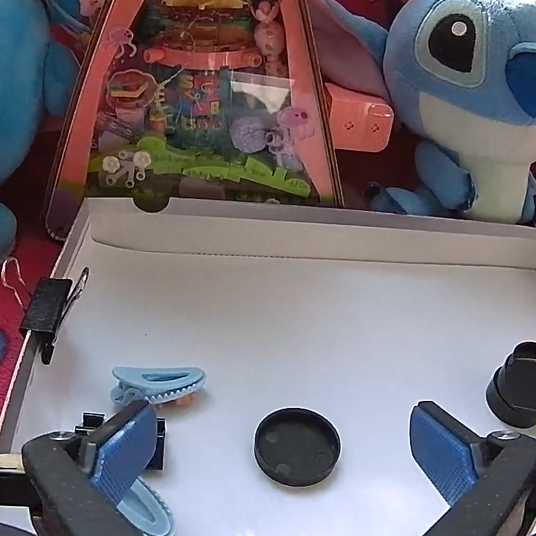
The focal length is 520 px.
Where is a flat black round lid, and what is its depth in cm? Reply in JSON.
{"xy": [297, 447], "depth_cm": 19.7}
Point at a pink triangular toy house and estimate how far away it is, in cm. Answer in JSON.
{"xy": [207, 52], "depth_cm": 25.3}
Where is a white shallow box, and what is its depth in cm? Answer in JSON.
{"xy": [318, 243], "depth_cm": 29.8}
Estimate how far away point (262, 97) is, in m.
0.264
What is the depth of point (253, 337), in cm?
24.7
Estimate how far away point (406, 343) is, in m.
0.259
